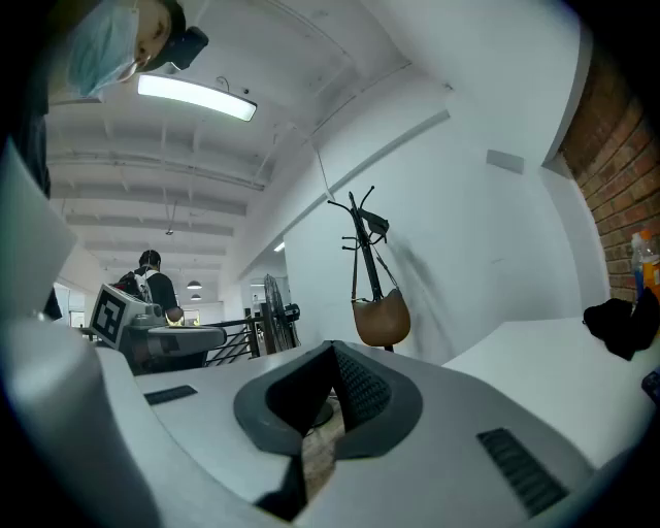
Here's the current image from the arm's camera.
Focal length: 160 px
**From the camera, how far is the spot at [433, 351]? Answer in a sentence.**
The spot at [433, 351] sits 82 centimetres from the camera.

**From the camera, how far is the bag at [382, 320]? Answer in a sentence.**
The bag at [382, 320] sits 68 centimetres from the camera.

**From the camera, how far is the spot at [189, 306]? Answer in a sentence.**
The spot at [189, 306] sits 492 centimetres from the camera.

**From the camera, how far is the spot at [220, 308]? Answer in a sentence.**
The spot at [220, 308] sits 561 centimetres from the camera.

**From the camera, how far is the spot at [304, 210]? Answer in a sentence.**
The spot at [304, 210] sits 179 centimetres from the camera.

**From the camera, how far is the spot at [192, 271]? Answer in a sentence.**
The spot at [192, 271] sits 507 centimetres from the camera.

